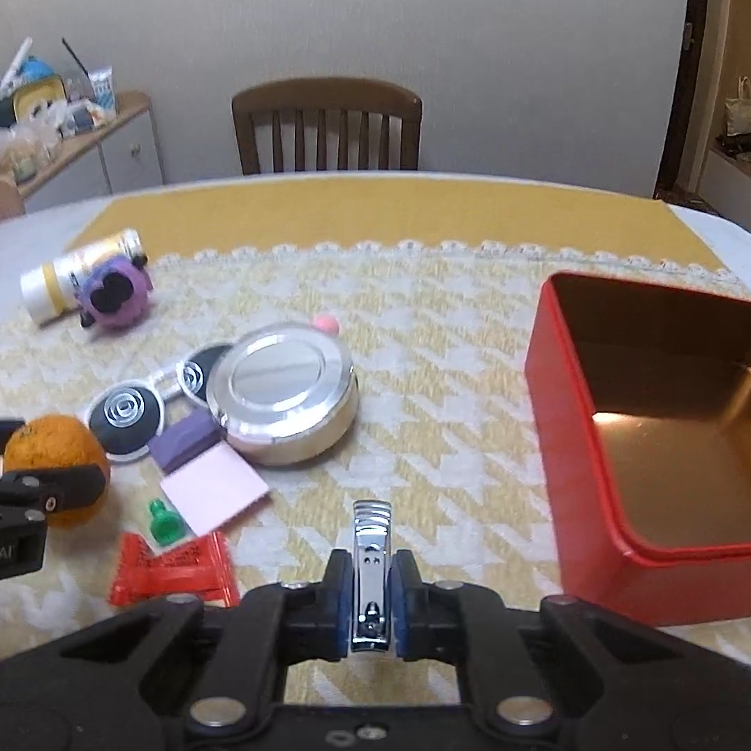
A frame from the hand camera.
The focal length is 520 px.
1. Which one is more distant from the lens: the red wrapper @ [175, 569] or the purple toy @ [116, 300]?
the purple toy
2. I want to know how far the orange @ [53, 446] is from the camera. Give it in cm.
about 18.9 centimeters
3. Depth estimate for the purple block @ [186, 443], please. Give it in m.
about 0.256 meters
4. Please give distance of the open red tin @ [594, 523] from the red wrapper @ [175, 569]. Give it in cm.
about 16.9 centimeters
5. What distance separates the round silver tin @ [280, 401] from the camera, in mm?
about 247 millimeters
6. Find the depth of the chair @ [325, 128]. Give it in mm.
about 1026 millimeters
